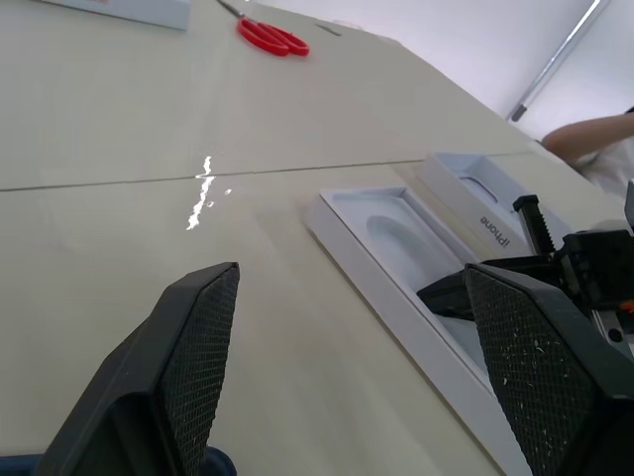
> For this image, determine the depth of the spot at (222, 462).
12.2 centimetres.
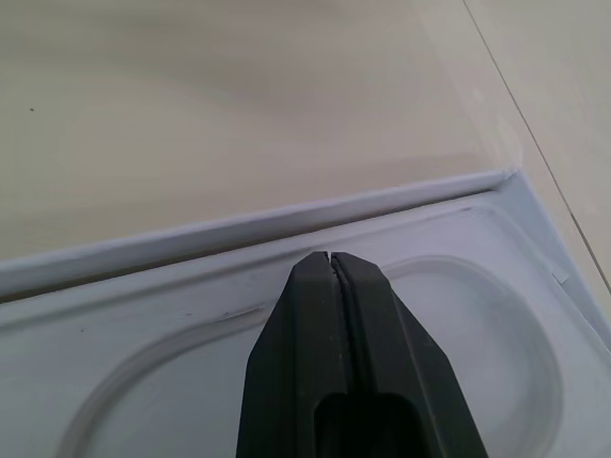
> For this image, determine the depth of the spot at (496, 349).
12.0 centimetres.
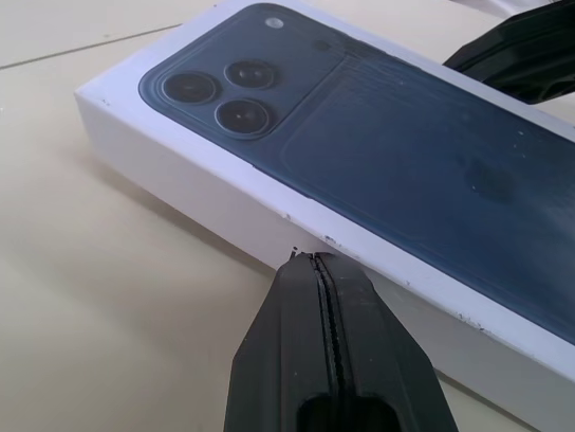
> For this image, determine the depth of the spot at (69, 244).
12.4 centimetres.
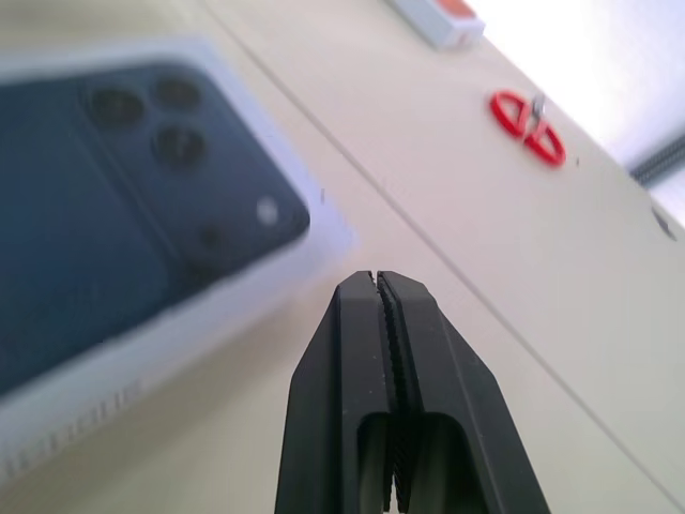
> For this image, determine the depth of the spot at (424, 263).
22.5 centimetres.
